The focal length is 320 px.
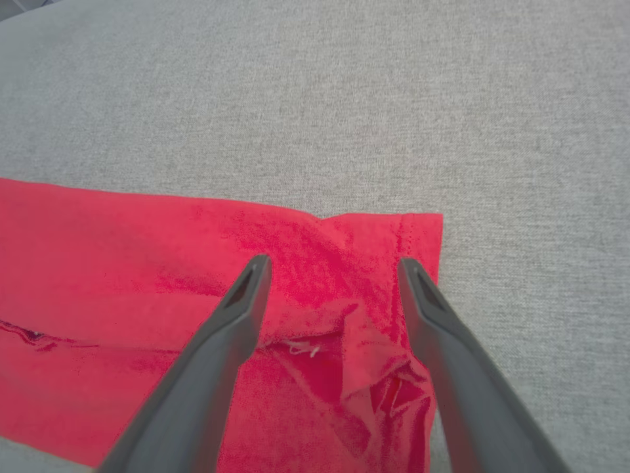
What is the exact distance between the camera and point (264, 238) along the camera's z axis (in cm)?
16.0

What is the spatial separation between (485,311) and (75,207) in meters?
0.23

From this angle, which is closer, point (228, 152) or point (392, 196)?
point (392, 196)

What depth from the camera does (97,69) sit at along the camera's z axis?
0.880ft

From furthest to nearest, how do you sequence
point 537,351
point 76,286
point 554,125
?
point 76,286, point 554,125, point 537,351

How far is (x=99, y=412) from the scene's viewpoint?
0.16 meters

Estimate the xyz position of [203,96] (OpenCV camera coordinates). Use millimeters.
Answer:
(-76, -96, 221)

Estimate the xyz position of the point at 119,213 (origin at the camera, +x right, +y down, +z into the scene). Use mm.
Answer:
(-111, -13, 184)

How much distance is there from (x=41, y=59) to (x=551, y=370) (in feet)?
1.53

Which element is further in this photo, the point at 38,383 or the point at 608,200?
the point at 38,383

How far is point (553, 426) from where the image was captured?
0.12 m

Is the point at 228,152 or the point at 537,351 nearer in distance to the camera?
the point at 537,351

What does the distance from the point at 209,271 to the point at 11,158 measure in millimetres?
227

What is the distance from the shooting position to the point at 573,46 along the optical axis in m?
0.17

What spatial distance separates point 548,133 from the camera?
0.15 metres

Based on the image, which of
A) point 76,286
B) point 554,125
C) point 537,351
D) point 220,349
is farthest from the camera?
point 76,286

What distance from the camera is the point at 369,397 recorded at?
12.7 centimetres

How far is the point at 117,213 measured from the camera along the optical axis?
0.18m

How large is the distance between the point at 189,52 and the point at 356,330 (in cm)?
24.0

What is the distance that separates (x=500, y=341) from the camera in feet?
0.43

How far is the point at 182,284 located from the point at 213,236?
0.098 feet

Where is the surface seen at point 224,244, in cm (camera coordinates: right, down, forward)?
(-4.6, 0.4, 16.5)
